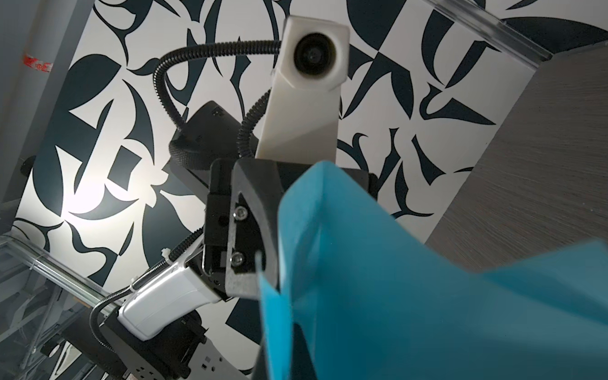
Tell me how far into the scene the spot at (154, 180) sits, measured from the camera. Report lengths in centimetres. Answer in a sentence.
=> Along the camera's viewing axis, the spot at (154, 180) is 78.3 centimetres out.
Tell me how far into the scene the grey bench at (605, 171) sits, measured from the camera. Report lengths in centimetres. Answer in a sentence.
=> Along the camera's viewing axis, the grey bench at (605, 171) is 39.0 centimetres out.
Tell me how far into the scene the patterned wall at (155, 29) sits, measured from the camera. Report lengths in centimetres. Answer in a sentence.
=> Along the camera's viewing axis, the patterned wall at (155, 29) is 70.3 centimetres out.
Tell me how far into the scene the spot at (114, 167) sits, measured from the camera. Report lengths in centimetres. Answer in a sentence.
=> Along the camera's viewing axis, the spot at (114, 167) is 78.5 centimetres out.
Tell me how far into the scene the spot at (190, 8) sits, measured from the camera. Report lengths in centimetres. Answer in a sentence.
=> Along the camera's viewing axis, the spot at (190, 8) is 68.7 centimetres out.
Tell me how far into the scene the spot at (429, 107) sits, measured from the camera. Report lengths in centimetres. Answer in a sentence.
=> Along the camera's viewing axis, the spot at (429, 107) is 70.4 centimetres out.
